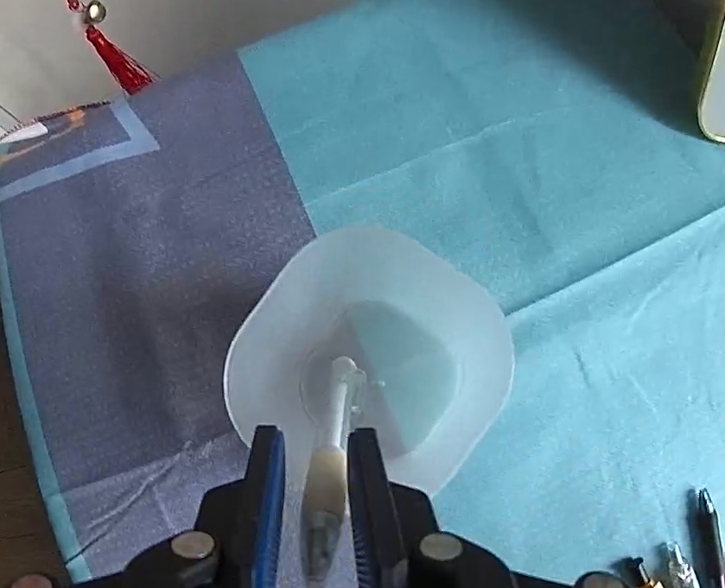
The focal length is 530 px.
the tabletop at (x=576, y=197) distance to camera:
9.3 in
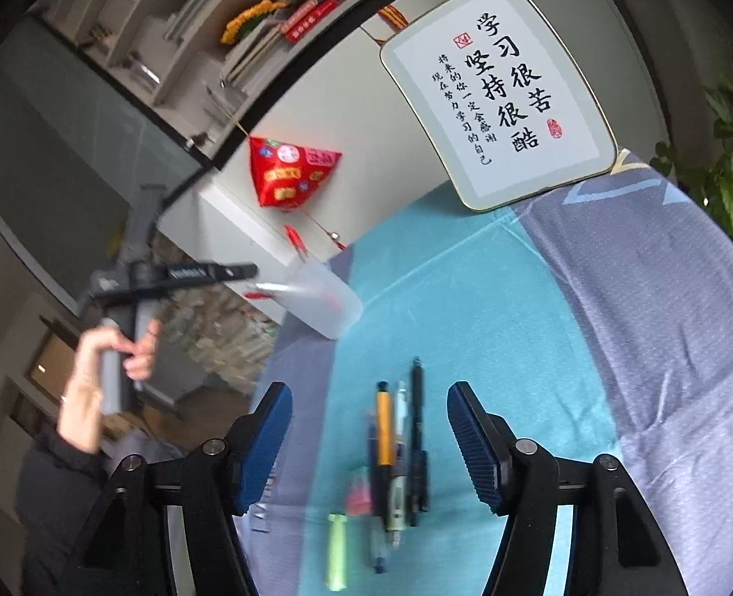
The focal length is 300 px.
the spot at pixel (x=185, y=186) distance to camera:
23.4 in
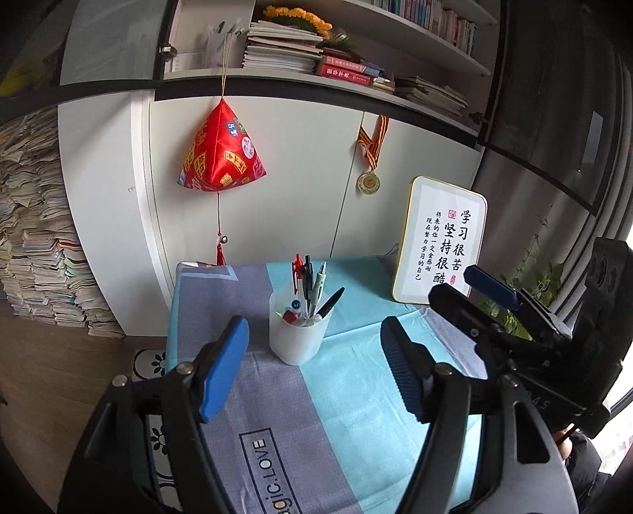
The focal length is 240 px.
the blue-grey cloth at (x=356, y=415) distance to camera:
10.3 in
